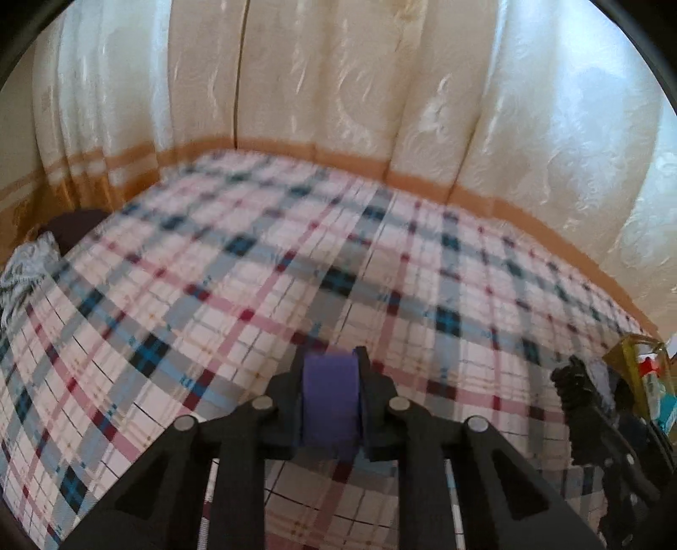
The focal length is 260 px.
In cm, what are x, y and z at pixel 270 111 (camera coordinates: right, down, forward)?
(-8.0, -23.7, 27.7)

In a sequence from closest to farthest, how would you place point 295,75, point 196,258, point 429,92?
1. point 196,258
2. point 429,92
3. point 295,75

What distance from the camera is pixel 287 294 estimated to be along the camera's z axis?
169mm

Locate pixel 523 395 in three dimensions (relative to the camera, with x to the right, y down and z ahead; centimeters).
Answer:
(13.4, 7.4, 13.2)

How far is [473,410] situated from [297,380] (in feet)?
0.36

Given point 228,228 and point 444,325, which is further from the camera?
point 228,228

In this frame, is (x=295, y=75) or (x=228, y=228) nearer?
(x=228, y=228)

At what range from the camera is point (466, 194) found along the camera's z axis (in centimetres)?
27.2

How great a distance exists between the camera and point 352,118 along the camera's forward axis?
0.26 meters

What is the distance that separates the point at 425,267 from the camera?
208 mm

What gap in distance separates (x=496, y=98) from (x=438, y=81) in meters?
0.07

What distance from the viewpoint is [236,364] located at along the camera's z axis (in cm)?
13.1

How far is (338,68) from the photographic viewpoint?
0.709 ft

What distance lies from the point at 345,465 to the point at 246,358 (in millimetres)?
77

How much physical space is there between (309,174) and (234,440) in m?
0.30

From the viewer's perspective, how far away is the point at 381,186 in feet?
0.99

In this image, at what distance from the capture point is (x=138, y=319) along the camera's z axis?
0.445 feet

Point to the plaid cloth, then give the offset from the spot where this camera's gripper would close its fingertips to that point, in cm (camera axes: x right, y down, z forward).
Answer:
[253, 296], offset (-5.0, -3.0, 3.3)

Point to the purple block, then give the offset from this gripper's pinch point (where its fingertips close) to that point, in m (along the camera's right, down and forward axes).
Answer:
[330,401], offset (0.000, 0.003, -0.048)
